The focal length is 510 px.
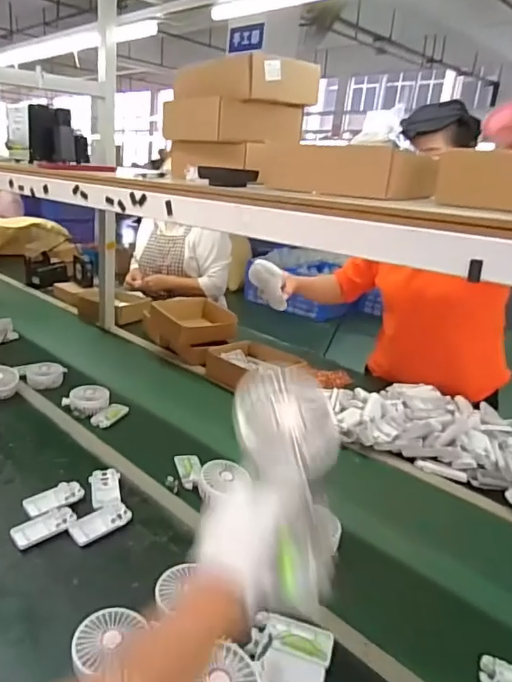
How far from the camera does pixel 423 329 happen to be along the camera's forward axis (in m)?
1.322

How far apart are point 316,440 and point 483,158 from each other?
58.3 centimetres

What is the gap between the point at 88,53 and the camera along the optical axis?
6.047 feet

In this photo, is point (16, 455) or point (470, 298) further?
point (470, 298)

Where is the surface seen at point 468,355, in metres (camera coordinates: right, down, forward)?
(0.498, 0.032, 1.297)

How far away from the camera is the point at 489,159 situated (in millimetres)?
814

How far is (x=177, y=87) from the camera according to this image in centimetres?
96.3

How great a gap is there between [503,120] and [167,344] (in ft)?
3.289

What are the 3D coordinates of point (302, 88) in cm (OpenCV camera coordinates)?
(8.0, -45.9, 93.2)

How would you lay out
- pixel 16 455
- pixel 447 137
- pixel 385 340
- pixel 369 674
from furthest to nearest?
pixel 385 340, pixel 447 137, pixel 16 455, pixel 369 674

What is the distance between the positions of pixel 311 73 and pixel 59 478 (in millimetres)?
864

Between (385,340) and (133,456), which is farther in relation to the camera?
(385,340)

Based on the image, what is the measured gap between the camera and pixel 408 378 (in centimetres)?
141.1

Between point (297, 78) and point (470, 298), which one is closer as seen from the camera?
point (297, 78)

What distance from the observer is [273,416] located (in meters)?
0.458

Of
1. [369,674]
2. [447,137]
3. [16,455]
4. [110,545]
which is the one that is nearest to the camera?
[369,674]

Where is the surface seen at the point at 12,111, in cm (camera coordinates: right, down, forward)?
(-62.3, -58.7, 122.3)

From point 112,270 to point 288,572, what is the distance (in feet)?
4.426

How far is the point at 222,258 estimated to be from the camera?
2064 mm

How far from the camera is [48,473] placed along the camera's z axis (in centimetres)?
89.5

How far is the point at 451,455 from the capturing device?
1083 millimetres

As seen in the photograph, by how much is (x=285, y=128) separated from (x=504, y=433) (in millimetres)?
766

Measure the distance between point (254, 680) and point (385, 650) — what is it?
227mm
